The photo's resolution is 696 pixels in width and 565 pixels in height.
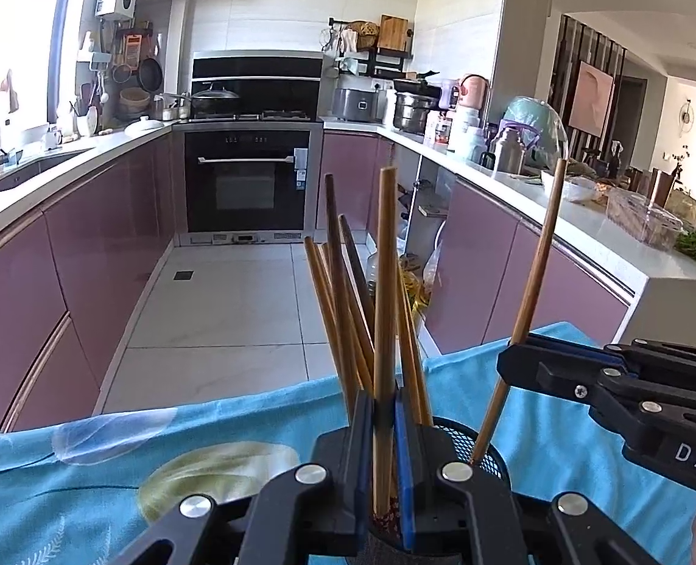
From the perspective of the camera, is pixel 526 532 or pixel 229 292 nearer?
pixel 526 532

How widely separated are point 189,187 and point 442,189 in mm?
1519

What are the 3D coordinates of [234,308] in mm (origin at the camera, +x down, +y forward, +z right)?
(122, 1744, -548)

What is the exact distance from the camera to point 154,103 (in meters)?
2.133

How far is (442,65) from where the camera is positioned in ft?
6.425

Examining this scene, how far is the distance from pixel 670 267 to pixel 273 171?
2.065m

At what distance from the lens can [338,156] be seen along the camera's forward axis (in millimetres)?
2193

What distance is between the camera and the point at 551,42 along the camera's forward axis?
247.7 centimetres

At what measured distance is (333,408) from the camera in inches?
12.86

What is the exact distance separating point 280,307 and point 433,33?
1.965 metres

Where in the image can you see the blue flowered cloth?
(42,496)

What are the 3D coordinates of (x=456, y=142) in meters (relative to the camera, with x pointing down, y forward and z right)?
(-0.633, 1.545, 0.471)

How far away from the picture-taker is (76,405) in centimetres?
86.2

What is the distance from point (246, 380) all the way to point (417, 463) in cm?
136.2

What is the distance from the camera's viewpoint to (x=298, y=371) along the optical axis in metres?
1.422

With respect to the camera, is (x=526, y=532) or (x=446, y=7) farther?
(x=446, y=7)

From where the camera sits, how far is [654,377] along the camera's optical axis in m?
0.123
